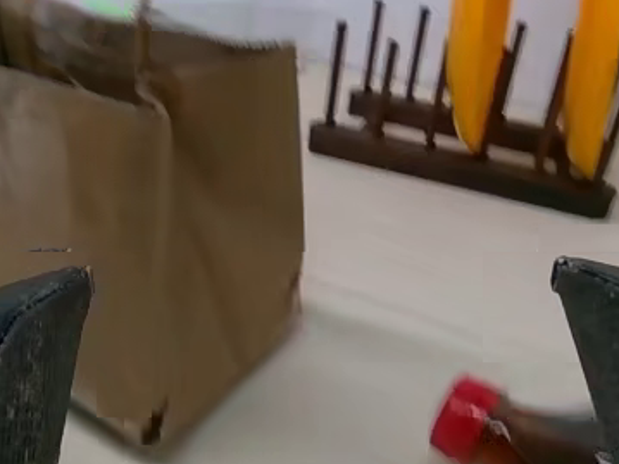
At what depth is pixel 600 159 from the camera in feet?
1.523

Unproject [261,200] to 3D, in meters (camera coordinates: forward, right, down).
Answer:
(0.247, -0.018, -0.011)

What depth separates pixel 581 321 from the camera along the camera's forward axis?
0.327 ft

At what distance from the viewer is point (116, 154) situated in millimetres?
193

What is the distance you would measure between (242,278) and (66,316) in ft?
0.526

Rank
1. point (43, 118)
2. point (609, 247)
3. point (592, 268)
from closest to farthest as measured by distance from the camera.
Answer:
point (592, 268), point (43, 118), point (609, 247)

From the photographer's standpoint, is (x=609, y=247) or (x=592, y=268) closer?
(x=592, y=268)

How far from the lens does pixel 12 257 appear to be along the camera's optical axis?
8.89 inches

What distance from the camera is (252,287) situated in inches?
10.13

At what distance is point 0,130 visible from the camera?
8.27 inches

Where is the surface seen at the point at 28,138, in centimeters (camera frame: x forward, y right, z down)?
(20.4, -8.7, -2.9)

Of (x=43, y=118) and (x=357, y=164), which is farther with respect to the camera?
(x=357, y=164)

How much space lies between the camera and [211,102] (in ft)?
0.675

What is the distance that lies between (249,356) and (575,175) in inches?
11.62

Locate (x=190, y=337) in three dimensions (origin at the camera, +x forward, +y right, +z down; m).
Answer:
(0.227, -0.040, 0.035)

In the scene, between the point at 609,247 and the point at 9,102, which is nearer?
the point at 9,102

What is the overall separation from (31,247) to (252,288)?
8.2 centimetres

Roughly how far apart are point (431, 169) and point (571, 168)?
0.299 ft

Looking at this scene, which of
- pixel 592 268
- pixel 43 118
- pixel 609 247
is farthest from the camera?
pixel 609 247

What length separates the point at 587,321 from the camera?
0.323 ft

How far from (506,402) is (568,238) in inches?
9.03

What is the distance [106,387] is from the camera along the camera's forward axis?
22.4cm

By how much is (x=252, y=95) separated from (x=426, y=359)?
0.486 feet
